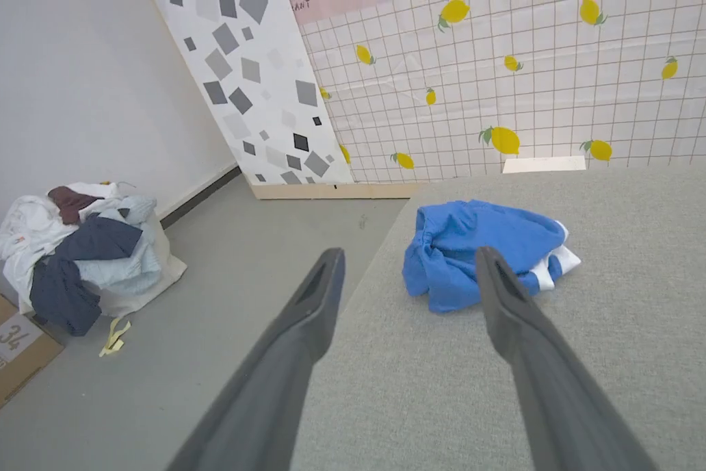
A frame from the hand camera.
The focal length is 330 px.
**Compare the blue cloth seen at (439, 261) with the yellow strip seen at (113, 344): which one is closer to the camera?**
The blue cloth

